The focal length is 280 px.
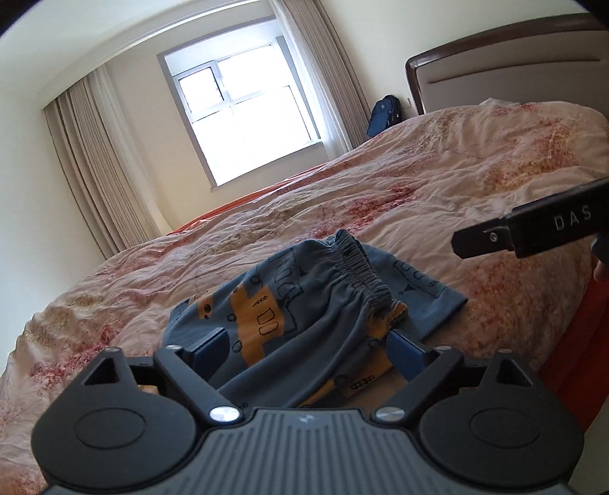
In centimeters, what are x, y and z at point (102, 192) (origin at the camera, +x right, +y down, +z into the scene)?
(-196.7, -68.7, 212.9)

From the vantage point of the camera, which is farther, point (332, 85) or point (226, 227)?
point (332, 85)

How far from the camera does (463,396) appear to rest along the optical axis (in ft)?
0.197

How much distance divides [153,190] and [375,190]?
260.5 cm

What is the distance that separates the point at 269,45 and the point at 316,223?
3.741 m

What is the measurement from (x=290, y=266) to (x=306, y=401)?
0.108m

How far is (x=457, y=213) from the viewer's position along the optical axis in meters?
0.309

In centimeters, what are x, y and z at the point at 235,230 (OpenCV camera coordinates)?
(-14.0, -6.4, 53.5)

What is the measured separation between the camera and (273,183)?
9.166 feet

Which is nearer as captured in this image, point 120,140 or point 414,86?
point 414,86

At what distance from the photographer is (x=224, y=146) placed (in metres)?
3.103

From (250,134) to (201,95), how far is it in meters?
0.840

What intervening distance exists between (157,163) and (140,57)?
4.059 ft

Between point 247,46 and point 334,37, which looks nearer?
point 334,37

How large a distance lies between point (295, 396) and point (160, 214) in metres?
2.695

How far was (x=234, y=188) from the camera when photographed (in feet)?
8.839

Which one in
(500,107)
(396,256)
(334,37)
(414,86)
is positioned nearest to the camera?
(396,256)

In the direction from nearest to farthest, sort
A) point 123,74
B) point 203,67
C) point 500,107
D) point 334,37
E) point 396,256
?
point 396,256 → point 500,107 → point 123,74 → point 334,37 → point 203,67

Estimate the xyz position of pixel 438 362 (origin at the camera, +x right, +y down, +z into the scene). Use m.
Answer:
(0.045, 0.034, 0.085)

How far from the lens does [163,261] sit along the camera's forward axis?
573mm

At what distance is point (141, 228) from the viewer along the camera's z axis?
235.6 cm

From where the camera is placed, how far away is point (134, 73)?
197.5 centimetres

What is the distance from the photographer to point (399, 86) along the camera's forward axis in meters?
2.068
